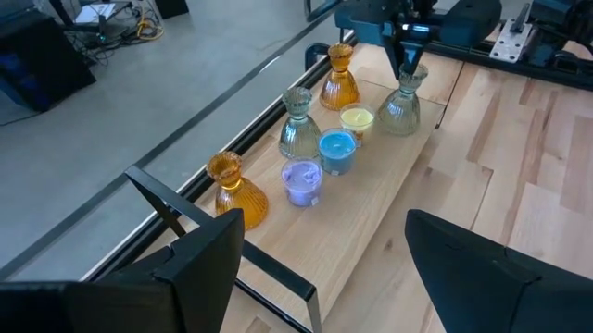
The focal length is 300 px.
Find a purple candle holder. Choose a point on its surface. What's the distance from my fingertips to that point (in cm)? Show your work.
Where the fingertips would meet: pixel (326, 221), depth: about 11.0 cm
Purple candle holder: pixel (301, 170), depth: about 38.1 cm
Ahead = object depth - fingertip depth = 38.1 - 11.0 = 27.1 cm
Right of the fingertips: about -0.7 cm
Down from the fingertips: about -1.8 cm
Total distance = sqrt(ahead^2 + right^2 + down^2) = sqrt(27.1^2 + (-0.7)^2 + (-1.8)^2) = 27.2 cm
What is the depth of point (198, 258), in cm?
6.9
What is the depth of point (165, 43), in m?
2.568
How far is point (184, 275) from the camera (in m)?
0.063
